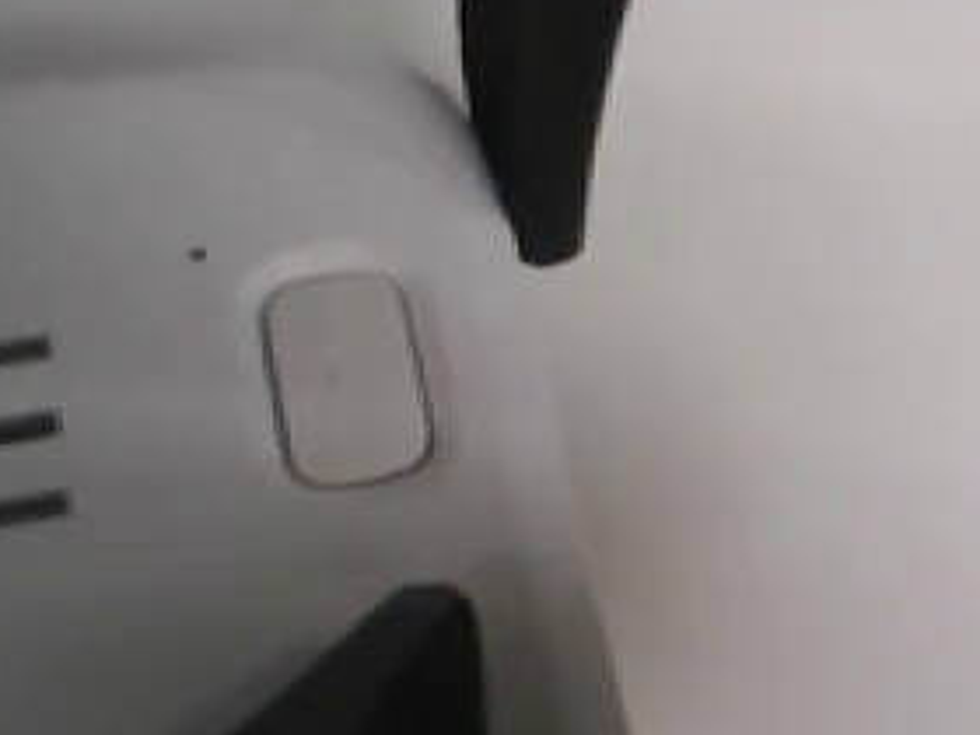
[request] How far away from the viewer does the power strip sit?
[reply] about 12.7 centimetres
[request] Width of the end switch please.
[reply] about 1.1 centimetres
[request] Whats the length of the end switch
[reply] about 1.7 centimetres
